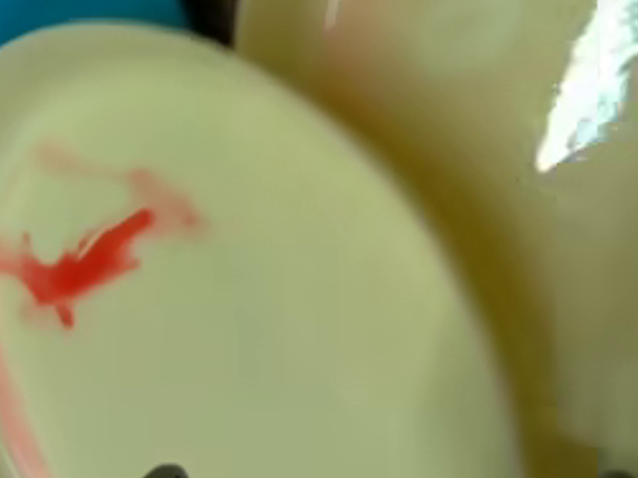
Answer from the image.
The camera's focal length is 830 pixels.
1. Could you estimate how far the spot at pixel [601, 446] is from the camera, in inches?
7.2in
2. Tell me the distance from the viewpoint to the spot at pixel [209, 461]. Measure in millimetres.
226mm
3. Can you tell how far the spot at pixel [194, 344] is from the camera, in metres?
0.219m
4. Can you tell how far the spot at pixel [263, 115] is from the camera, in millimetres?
185mm
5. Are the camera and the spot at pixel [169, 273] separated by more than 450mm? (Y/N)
N
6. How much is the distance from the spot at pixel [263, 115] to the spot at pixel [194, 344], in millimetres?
67mm
